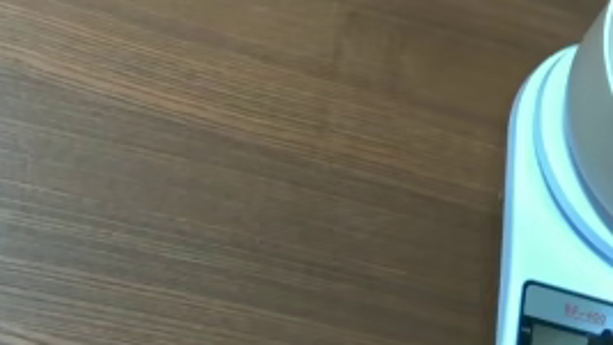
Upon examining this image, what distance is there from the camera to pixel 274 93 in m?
0.40

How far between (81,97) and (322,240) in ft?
0.46

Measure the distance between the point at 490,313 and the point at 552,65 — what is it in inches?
5.59

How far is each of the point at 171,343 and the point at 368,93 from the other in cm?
17.1

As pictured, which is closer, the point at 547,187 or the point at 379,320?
the point at 379,320

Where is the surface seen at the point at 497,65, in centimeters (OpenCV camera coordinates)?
(11.3, -6.4, 44.7)

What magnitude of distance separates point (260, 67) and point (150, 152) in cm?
7.9

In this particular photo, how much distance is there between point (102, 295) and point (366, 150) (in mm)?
155

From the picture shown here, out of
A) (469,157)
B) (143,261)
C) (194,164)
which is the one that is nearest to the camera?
(143,261)

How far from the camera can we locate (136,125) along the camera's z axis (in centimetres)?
37.1

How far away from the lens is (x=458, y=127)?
422 mm

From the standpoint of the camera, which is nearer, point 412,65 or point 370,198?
point 370,198

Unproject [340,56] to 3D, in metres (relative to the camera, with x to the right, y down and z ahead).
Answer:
(0.019, -0.066, 0.420)

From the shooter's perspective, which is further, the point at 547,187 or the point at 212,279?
the point at 547,187

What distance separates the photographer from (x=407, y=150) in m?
0.41

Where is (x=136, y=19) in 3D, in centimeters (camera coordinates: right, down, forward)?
(-9.2, -8.3, 39.3)

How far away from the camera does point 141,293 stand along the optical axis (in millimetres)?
343

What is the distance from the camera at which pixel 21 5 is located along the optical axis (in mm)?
378

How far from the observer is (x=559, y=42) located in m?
0.47

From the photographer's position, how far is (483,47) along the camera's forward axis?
1.472 feet

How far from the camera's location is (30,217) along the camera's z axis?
13.44 inches

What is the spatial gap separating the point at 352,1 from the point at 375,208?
12.8cm

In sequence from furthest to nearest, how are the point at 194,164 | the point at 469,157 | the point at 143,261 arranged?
1. the point at 469,157
2. the point at 194,164
3. the point at 143,261
